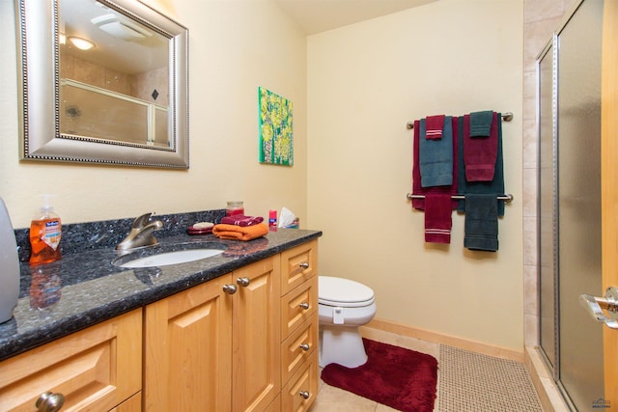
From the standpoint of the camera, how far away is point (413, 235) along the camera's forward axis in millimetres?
2010

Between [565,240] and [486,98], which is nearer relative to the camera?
[565,240]

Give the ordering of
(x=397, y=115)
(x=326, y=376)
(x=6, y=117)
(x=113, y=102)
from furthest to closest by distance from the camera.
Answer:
1. (x=397, y=115)
2. (x=326, y=376)
3. (x=113, y=102)
4. (x=6, y=117)

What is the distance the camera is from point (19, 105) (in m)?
0.81

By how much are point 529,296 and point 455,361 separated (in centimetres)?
61

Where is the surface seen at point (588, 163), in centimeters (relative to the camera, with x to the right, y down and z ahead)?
(109, -17, 109)

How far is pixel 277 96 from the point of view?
194cm

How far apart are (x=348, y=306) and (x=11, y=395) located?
52.4 inches

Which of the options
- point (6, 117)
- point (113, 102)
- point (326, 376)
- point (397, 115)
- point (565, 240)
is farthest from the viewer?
point (397, 115)

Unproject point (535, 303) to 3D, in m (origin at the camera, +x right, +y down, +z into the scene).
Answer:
(1.39, 0.60, 1.70)

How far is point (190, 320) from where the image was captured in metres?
0.69

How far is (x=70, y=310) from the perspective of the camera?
476 mm

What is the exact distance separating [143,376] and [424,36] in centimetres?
236

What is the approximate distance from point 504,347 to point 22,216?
2481mm

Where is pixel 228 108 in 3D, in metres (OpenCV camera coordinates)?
(-0.45, -0.54, 1.54)

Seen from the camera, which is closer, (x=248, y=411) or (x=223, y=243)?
(x=248, y=411)

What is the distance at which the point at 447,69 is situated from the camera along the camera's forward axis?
6.19 feet

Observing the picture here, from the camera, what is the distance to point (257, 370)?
3.04 ft

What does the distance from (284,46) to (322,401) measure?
2290 millimetres

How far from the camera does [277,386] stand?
103cm

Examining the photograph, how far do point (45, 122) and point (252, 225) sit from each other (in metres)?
0.74

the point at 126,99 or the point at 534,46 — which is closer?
the point at 126,99

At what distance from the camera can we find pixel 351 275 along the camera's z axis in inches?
88.3
